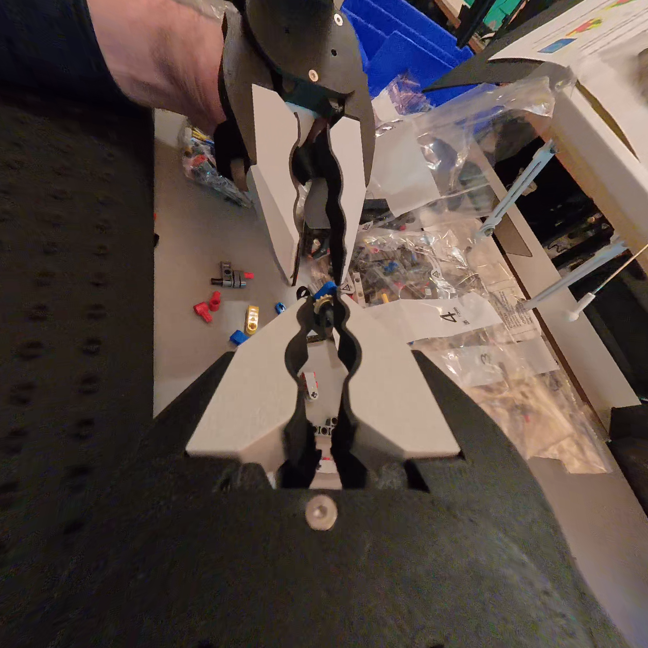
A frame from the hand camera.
From the camera's point of view, which is nearer: the small black lego assembly at (326, 298) or the booklet stand at (596, 52)? the small black lego assembly
From the camera's point of view, which is nearer: point (511, 56) or point (89, 54)? point (89, 54)
From the camera's point of view, which is nearer: point (224, 577) or point (73, 526)? point (224, 577)
From the camera's point of view, which is nearer: point (307, 219) or point (84, 407)? point (84, 407)
how far between the small black lego assembly at (326, 298) and point (511, 56)
(in cm) approx. 47.1 cm
Next, the distance between the booklet stand at (596, 52) and point (224, 577). (in cm) approx. 51.6 cm
Distance of point (468, 493) from the lens? (in cm) approx. 5.6 cm
